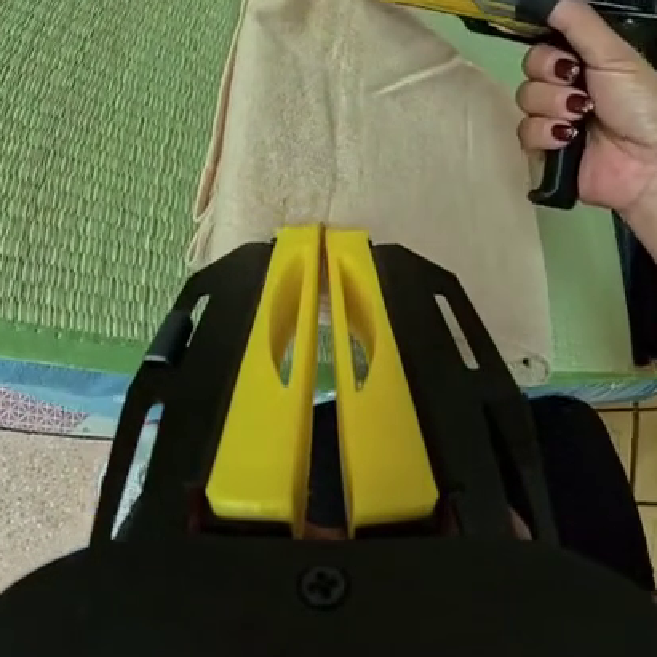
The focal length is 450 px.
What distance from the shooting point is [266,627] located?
1.95 inches

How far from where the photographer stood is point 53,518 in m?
0.72

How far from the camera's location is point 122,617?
0.05 metres

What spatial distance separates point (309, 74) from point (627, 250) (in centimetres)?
103.3

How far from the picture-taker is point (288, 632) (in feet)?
0.16

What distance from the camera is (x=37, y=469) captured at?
71.4cm

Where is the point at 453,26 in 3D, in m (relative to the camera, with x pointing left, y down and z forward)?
(-0.159, -0.371, 0.461)

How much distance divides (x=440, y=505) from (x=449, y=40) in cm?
54.4

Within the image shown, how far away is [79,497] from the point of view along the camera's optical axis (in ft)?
2.50

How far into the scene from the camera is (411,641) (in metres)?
0.05

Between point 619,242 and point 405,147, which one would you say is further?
point 619,242

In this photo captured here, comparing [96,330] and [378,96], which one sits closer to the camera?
[96,330]

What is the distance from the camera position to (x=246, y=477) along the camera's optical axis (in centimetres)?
7.0

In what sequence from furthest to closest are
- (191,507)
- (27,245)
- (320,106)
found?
(320,106), (27,245), (191,507)

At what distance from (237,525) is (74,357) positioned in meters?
0.16

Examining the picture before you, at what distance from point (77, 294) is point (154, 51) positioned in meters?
0.15

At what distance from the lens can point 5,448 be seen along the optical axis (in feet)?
2.23

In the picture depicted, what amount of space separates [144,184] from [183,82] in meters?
0.07

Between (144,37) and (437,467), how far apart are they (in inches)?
10.65

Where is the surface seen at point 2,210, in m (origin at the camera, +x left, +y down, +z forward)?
(0.149, -0.048, 0.167)

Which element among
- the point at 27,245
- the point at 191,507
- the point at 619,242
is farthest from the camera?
the point at 619,242

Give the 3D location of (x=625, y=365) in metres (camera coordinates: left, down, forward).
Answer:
(-0.671, 0.107, 0.894)

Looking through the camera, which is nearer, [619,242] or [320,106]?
[320,106]
